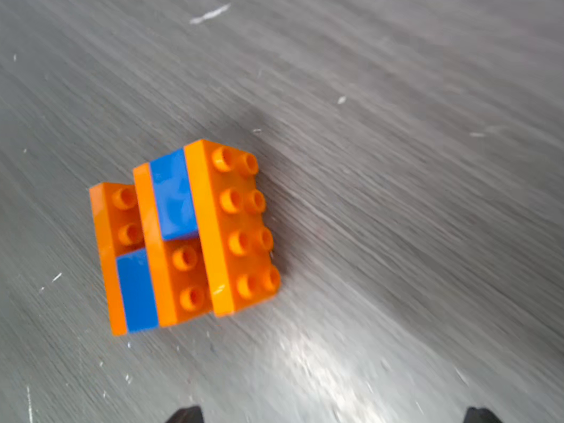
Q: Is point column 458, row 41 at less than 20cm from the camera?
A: yes
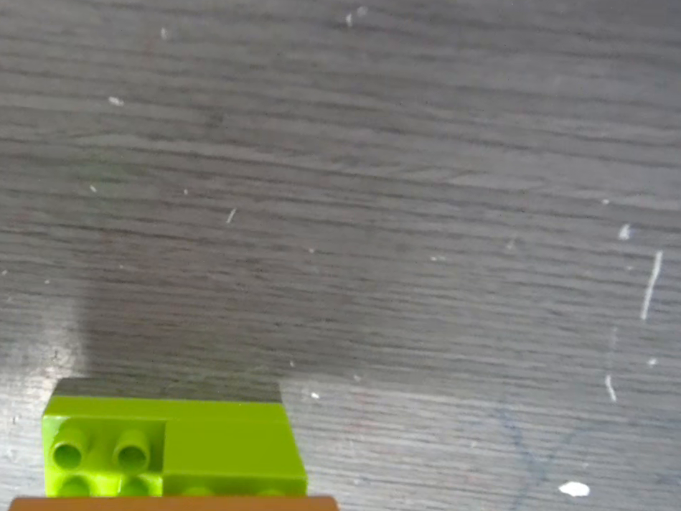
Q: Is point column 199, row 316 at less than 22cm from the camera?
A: yes
